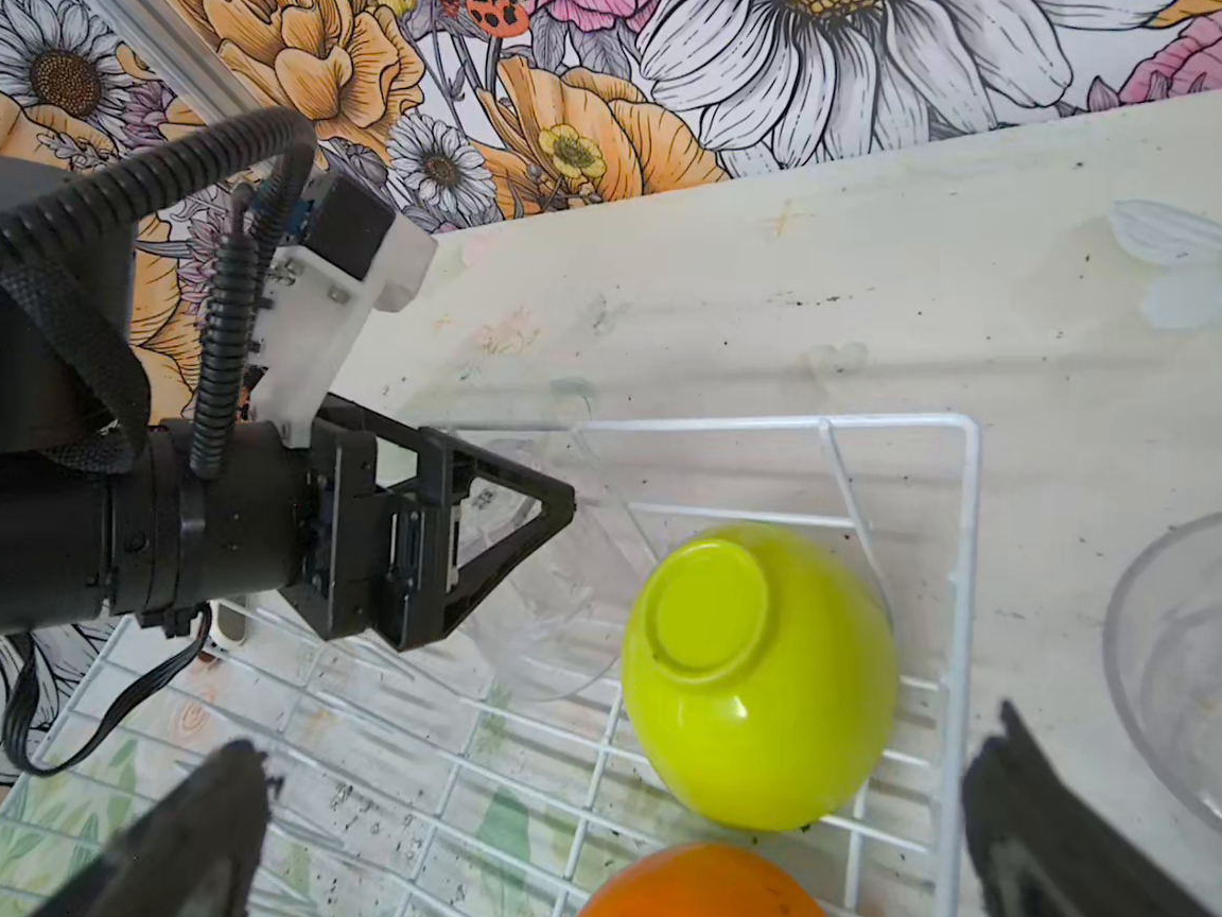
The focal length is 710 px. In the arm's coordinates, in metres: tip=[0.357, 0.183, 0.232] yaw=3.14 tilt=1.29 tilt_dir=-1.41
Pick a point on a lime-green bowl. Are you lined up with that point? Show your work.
Lime-green bowl: pixel (763, 680)
Where the gripper would land, going straight down: below the image
Offset right in the image: about -0.023 m
Offset up in the image: about 0.069 m
Image right, in the arm's axes = (cos(yaw), sin(yaw)) = (cos(3.14), sin(3.14)) = (-1.000, 0.002)
Image up, in the arm's axes = (-sin(yaw), cos(yaw)) = (-0.002, -1.000)
Move = offset right * image right + offset up * image up = -0.023 * (-1.000, 0.002) + 0.069 * (-0.002, -1.000) = (0.023, -0.069) m
Goal = tip + move = (0.357, 0.183) + (0.023, -0.069) = (0.380, 0.114) m
Distance to move = sqrt(0.023^2 + (-0.069)^2) = 0.073 m
Lined up (within 0.02 m)? 0.073 >= 0.02, so no
